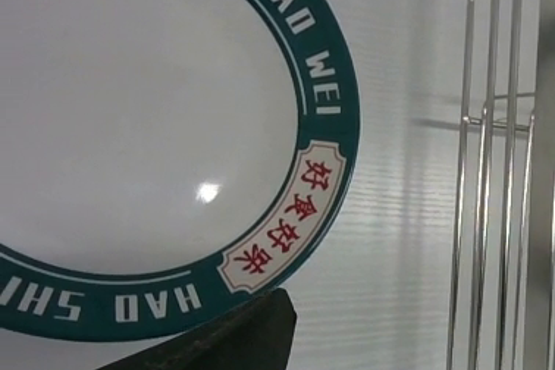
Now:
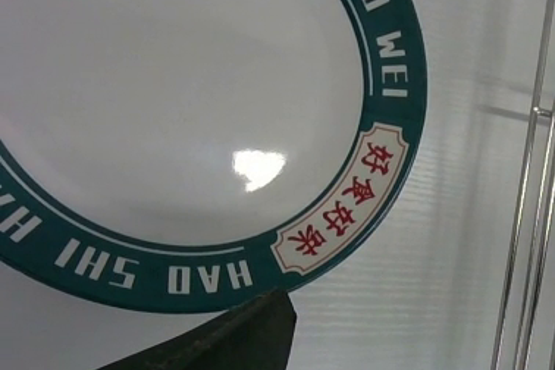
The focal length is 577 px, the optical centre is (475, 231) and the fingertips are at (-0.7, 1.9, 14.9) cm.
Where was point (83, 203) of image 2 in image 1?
[23, 240]
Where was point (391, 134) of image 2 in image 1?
[328, 150]
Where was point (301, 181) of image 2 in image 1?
[243, 203]
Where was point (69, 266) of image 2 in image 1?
[12, 303]
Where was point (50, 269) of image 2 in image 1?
out of view
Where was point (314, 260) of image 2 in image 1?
[262, 278]
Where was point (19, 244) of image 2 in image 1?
out of view
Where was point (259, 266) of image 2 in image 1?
[206, 288]
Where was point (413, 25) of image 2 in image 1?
[340, 44]
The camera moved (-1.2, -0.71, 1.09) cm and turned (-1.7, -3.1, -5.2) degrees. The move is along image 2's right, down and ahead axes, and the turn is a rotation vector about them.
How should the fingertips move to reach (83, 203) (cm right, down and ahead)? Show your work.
Match in image 1: (23, 240)
Lens distortion: small
With the camera's turn undone = (23, 240) rotated by (1.7, 3.1, 5.2) degrees = (73, 185)
Disparity in y = 185 - 203 = -18 px
Pixels from centre = 185 - 231 = -46 px
Depth = (focal length * move down - pixels from centre * move ahead) / disparity = (577 * (-0.71) - (-46) * 1.09) / (-18) = (-409.67 - (-50.14)) / (-18) = -359.53 / (-18) = 20.0 cm
Right of the camera ≈ -13.8 cm
Down from the camera ≈ -1.0 cm
Offset = (right, down, depth) - fingertips = (-13.8, -1.0, 20.0) - (-0.7, 1.9, 14.9) = (-13.1, -2.9, 5.1) cm
Would closing now pinch that exact spot? no
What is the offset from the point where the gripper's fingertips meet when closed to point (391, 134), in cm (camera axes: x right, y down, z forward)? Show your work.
Match in image 1: (328, 150)
Lens distortion: small
With the camera's turn undone = (328, 150) rotated by (1.7, 3.1, 5.2) degrees = (369, 122)
Disparity in x = 369 - 391 = -22 px
Pixels from centre = 369 - 475 = -106 px
Depth = (focal length * move right - pixels from centre * move ahead) / disparity = (577 * (-1.2) - (-106) * 1.09) / (-22) = (-692.4 - (-115.54)) / (-22) = -576.86 / (-22) = 26.2 cm
Right of the camera = (x - centre x) * depth / focal length = (391 - 475) * 26.2 / 577 = -3.8 cm
Down from the camera = (y - centre y) * depth / focal length = (134 - 231) * 26.2 / 577 = -4.4 cm
Offset = (right, down, depth) - fingertips = (-3.8, -4.4, 26.2) - (-0.7, 1.9, 14.9) = (-3.1, -6.3, 11.3) cm
Would closing now pinch that exact spot? no
